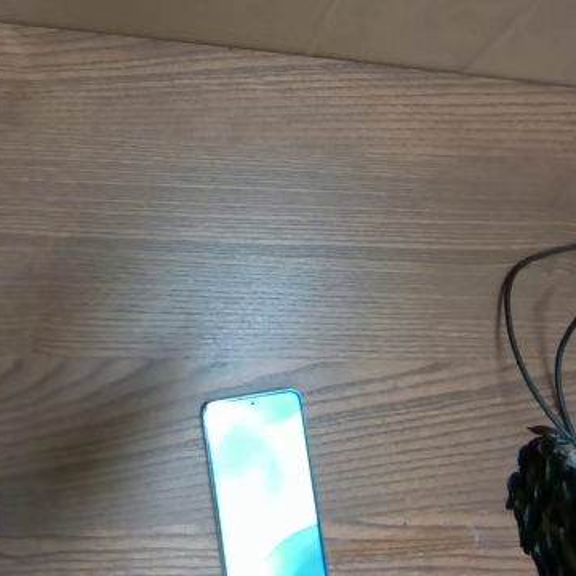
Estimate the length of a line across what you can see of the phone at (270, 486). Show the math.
Actual size ≈ 7.5 cm
Edges: (212, 495), (312, 481)
Apparent size = sqrt((312 - 212)^2 + (495 - 481)^2) = 101 px
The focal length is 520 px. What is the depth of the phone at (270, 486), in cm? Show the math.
Distance = focal length * actual size / apparent size = 520 * 7.5 / 101 = 38.6 cm
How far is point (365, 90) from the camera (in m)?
0.447
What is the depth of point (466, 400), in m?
0.428
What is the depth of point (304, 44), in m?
0.428
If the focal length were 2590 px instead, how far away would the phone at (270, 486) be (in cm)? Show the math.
Distance = focal length * actual size / apparent size = 2590 * 7.5 / 101 = 192.3 cm
